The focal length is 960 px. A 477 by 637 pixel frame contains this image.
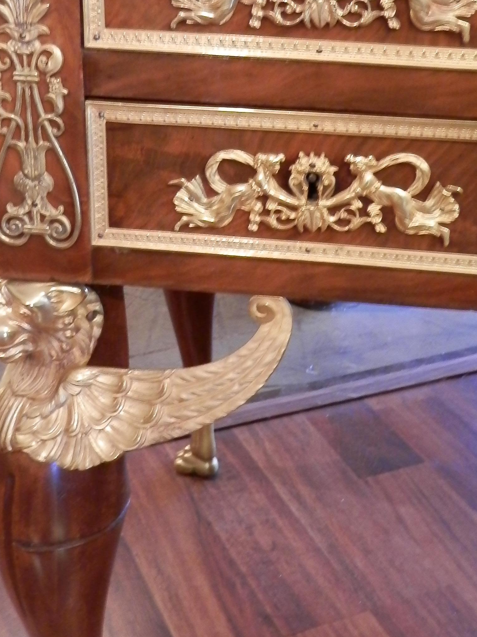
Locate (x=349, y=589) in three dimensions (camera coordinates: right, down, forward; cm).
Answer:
(12, 29, 106)

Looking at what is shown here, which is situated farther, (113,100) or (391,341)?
(391,341)

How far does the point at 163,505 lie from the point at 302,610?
228 mm

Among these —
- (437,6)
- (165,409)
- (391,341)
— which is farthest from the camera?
(391,341)

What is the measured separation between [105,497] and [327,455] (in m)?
0.64

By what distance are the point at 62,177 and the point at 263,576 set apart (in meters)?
0.64

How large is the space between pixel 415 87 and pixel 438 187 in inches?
2.5

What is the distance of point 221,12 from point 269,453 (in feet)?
2.72

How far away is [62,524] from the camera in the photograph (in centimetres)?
65

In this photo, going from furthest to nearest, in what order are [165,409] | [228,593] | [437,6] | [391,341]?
[391,341], [228,593], [165,409], [437,6]

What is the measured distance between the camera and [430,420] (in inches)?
52.9

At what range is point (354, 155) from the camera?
1.82 ft

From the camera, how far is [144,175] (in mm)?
573

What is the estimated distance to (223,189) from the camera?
1.86 ft

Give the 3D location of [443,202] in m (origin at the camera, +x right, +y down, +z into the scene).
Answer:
(0.12, -0.07, 0.56)

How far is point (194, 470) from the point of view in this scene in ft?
3.99

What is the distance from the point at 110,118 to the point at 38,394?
19cm

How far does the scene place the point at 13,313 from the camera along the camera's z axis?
601mm

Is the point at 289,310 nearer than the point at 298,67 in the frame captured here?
No

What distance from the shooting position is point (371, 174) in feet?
1.82

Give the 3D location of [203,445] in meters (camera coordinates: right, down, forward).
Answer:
(-0.04, 0.15, 1.20)

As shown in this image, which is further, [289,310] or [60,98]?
[289,310]

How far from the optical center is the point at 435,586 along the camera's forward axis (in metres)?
1.06
